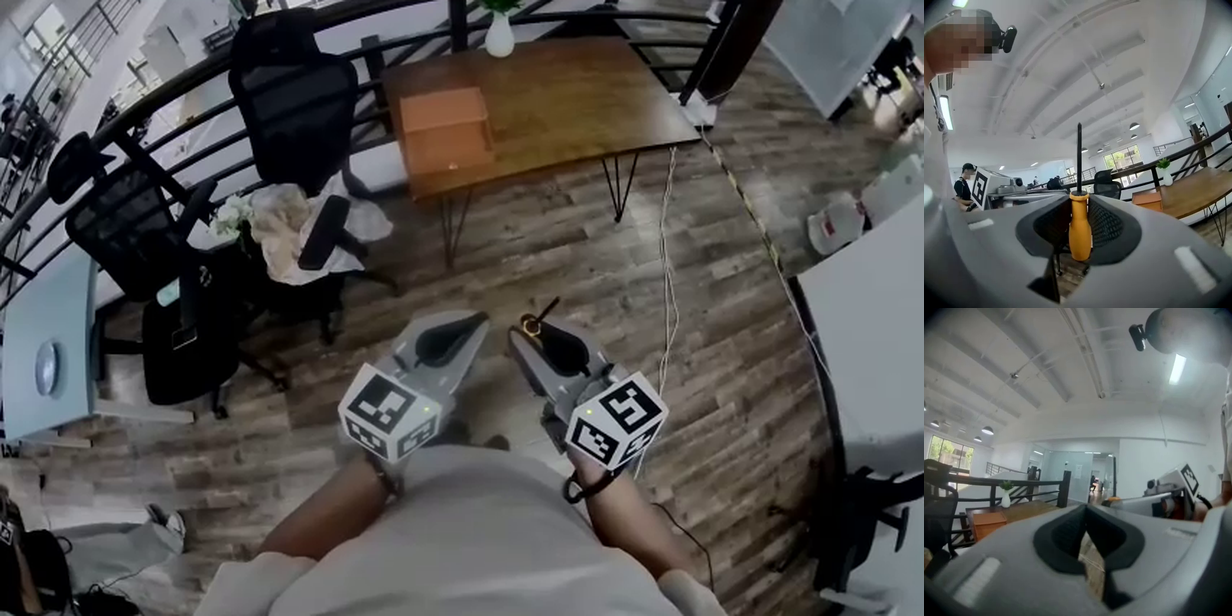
- sensor-to-point at (1114, 175) distance: 122 centimetres.
- foreground pick, the point at (1055, 77) vs the point at (1032, 119): The point at (1055, 77).
- nearer item, the point at (1094, 89) vs the point at (1073, 135): The point at (1094, 89).
- dist the point at (1055, 77) to the point at (1041, 98): 94 centimetres.
- lens-to-point at (1041, 98) distance: 276 centimetres.
- the point at (1006, 93) camera range: 173 centimetres.
